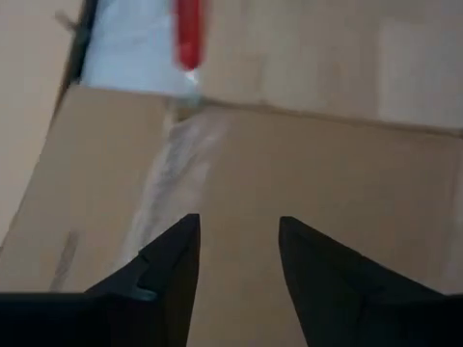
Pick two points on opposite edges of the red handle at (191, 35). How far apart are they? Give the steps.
Real size ~ 1.7 cm
Edges: (177, 35), (203, 35)
Size in pixels = 203 - 177 = 26 px
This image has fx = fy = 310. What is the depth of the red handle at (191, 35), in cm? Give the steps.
Distance = focal length * real size / size in pixels = 310 * 1.7 / 26 = 20.3 cm
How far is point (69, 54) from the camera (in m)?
0.604
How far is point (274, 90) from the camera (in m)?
0.400
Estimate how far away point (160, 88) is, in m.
0.479
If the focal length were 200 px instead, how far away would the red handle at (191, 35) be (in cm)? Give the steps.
Distance = focal length * real size / size in pixels = 200 * 1.7 / 26 = 13.1 cm
